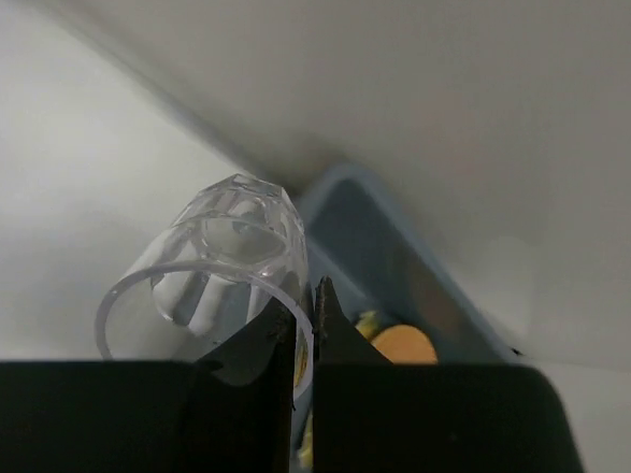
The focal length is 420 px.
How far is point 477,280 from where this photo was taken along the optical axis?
64.6 cm

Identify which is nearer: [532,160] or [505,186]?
[532,160]

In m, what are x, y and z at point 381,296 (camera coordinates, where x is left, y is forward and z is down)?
(-0.097, 0.622, 0.088)

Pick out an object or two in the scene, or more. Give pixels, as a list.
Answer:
- clear cup (212, 268)

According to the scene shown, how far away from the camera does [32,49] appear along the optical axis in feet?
1.28

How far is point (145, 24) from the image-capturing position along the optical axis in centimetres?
38.3

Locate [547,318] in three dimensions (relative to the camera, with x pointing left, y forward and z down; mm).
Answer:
(-381, 681, 135)

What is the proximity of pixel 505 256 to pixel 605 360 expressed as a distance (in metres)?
0.43

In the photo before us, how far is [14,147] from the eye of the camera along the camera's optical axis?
0.38 m

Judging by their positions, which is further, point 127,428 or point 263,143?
point 263,143

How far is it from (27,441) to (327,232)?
52.4 centimetres

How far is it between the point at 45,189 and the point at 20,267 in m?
0.07

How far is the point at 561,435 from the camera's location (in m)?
0.03

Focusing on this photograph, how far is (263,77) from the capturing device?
39.4cm

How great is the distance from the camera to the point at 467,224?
508 millimetres

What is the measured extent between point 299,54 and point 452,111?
0.14 m

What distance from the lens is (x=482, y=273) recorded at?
0.62 metres

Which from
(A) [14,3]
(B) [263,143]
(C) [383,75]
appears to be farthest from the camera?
(B) [263,143]
